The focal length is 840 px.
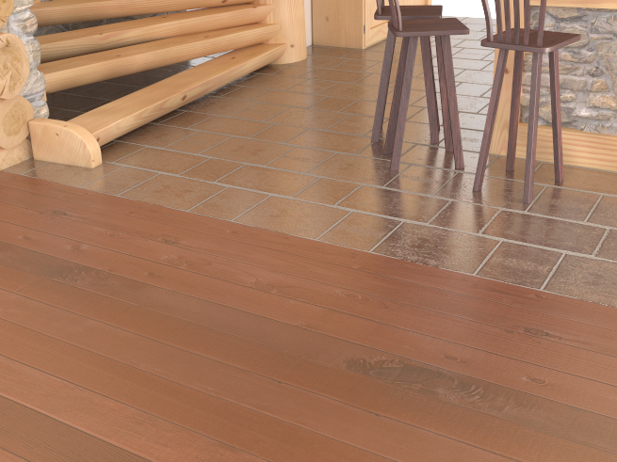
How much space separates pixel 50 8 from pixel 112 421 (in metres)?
4.72

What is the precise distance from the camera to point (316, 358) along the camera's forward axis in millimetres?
3289

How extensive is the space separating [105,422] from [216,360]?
52 centimetres

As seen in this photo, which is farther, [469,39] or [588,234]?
[469,39]

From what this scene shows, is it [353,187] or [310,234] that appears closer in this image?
[310,234]

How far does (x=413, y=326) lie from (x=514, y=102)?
1.92 m

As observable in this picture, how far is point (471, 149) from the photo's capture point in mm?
5488

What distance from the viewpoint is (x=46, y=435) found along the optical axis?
287 cm

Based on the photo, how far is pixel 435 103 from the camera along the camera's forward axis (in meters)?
5.78

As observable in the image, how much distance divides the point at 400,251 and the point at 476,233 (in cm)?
44

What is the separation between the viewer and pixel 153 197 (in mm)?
4845

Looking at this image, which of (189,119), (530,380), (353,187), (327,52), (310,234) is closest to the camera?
(530,380)

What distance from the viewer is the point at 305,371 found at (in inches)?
127

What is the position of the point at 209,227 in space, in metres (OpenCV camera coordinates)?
(-0.53, -0.02, 4.44)

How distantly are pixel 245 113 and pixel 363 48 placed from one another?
2.39 m

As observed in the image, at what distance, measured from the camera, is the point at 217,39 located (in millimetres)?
7040

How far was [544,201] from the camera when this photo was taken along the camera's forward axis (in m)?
4.67

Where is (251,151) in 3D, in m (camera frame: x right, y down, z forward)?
(-0.38, -0.53, 5.54)

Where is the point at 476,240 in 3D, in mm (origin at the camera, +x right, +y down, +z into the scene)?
(828, 43, 4240)

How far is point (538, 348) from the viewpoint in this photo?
3.35m

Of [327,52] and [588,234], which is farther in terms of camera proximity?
[327,52]

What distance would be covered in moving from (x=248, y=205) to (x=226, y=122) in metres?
1.62

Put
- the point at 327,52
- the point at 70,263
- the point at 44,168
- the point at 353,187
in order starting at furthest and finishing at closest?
the point at 327,52 → the point at 44,168 → the point at 353,187 → the point at 70,263
